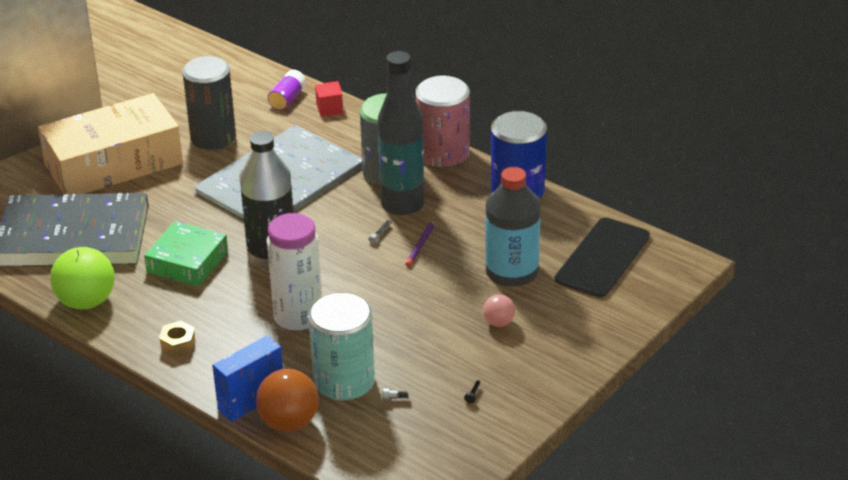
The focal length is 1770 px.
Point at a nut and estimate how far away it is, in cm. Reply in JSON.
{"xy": [181, 336], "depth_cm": 219.4}
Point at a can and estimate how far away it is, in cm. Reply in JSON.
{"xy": [445, 120], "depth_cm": 242.4}
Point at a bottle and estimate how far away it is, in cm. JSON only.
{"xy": [400, 141], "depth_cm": 231.8}
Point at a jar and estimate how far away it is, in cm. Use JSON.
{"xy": [293, 269], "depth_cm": 213.8}
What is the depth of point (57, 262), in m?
2.218
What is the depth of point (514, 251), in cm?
223.2
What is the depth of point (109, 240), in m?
2.320
